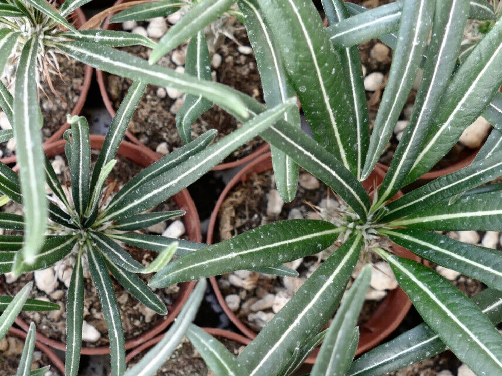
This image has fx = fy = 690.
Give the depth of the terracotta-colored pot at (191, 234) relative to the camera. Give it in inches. approximately 11.3 inches
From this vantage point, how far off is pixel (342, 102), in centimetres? approximately 20.0 centimetres
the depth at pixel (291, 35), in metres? approximately 0.187 metres
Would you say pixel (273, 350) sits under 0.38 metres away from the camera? yes
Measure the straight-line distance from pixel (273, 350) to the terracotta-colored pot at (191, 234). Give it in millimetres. approximately 100 millimetres
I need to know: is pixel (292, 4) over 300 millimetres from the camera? no
